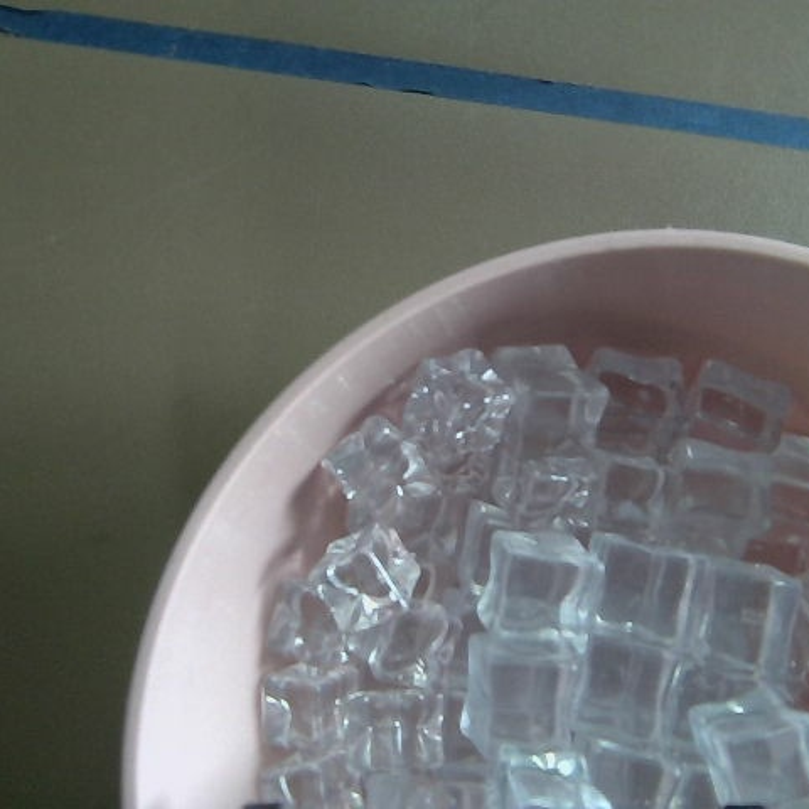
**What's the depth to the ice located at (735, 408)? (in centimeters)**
20.0cm

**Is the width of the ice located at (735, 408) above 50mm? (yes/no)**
no

